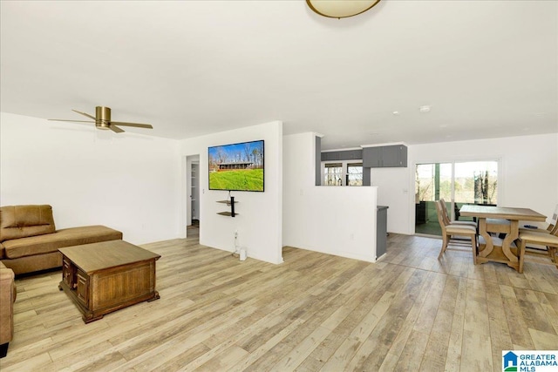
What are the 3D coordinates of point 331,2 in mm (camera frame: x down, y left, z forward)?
(-943, -270, 1264)

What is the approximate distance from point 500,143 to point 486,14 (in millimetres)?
5453

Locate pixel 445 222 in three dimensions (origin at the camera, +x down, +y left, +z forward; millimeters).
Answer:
(708, -3209, 4762)

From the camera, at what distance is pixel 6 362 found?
6.04 ft

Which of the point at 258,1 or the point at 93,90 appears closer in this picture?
the point at 258,1

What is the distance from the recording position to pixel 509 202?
17.8 ft

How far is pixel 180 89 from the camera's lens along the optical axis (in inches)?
110

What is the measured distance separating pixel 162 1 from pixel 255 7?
537 mm

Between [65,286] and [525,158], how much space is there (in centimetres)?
838

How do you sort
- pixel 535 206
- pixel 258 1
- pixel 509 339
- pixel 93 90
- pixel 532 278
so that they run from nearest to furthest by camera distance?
pixel 258 1 < pixel 509 339 < pixel 93 90 < pixel 532 278 < pixel 535 206

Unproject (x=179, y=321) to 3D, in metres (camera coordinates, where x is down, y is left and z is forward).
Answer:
(1.33, 0.98, 2.42)

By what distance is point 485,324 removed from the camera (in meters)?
2.36

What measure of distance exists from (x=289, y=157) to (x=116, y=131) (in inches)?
126

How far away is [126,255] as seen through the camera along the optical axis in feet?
9.28

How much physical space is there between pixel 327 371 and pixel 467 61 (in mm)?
2733

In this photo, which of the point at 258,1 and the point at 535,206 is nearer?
the point at 258,1

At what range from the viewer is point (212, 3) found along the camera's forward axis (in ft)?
4.77

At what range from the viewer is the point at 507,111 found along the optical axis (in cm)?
352

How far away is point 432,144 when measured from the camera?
6336 mm

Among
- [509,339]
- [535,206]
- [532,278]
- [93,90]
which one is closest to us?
[509,339]

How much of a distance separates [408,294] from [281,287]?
5.11ft

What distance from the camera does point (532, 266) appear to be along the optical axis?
13.3 ft

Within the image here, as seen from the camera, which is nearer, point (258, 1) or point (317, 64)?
point (258, 1)
